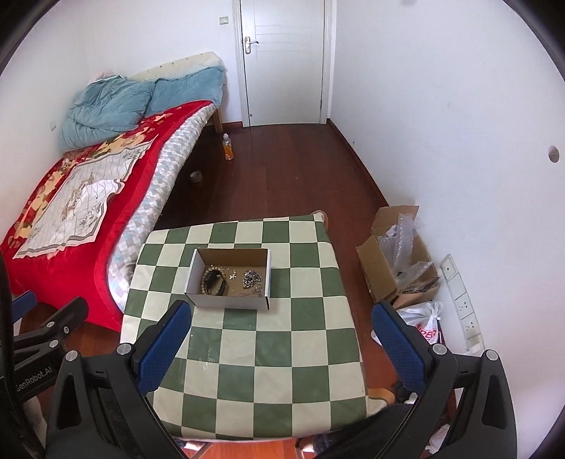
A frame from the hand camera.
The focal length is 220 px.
Operator: distance pixel (392,167) and pixel (167,133)
In centimeters, please.
Robot: Approximately 128.7 centimeters.
Operator: Please tell me the depth of pixel (148,110) as seen from the camera. In centimeters, please.
Robot: I'd say 141.3 centimeters.
Operator: Length of the straight line joining pixel (346,351) and pixel (214,404)? In centimeters, please.
Robot: Best guess: 28.8 centimeters.
Operator: How far does the camera sit from pixel (392,167)? In centimeters, please.
Robot: It's 107.2 centimeters away.
Operator: How far is pixel (168,376) from where the picture was taken? In centimeters, please.
Robot: Close to 34.8 centimeters.
Operator: Please tell me the depth of pixel (263,82) as seen from the camera. In centimeters, please.
Robot: Pixel (263,82) sits about 171.8 centimeters away.
